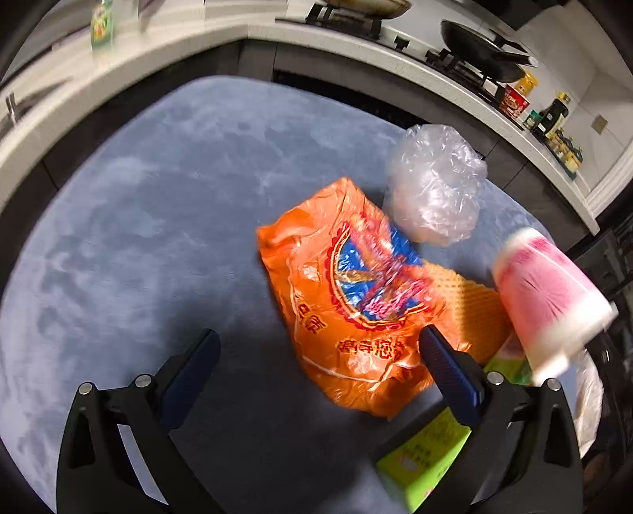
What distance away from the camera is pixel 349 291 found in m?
0.13

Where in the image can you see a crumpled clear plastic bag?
(435, 185)

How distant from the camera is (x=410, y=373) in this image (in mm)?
109

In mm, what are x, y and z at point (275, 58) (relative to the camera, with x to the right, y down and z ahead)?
(-100, -473, 431)

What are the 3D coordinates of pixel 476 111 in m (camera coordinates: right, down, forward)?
(0.370, -0.337, 0.400)

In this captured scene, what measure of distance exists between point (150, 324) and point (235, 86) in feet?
0.98

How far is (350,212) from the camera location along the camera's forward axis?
5.45 inches

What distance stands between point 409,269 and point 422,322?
33 millimetres

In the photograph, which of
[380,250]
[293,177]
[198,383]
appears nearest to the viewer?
[198,383]

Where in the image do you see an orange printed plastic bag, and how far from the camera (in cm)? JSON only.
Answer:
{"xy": [348, 297], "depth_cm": 12.4}

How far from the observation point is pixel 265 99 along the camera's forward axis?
0.24 m

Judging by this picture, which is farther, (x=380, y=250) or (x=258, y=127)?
(x=258, y=127)

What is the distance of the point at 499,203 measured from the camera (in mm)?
273

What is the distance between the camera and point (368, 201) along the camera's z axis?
0.473 feet

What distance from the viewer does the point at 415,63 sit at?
389mm

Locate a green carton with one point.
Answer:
(427,454)

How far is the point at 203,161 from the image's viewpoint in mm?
173

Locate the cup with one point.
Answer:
(550, 292)

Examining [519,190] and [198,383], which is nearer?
[198,383]

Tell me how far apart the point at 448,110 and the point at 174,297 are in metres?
0.62

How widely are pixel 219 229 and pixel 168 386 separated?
0.345 ft
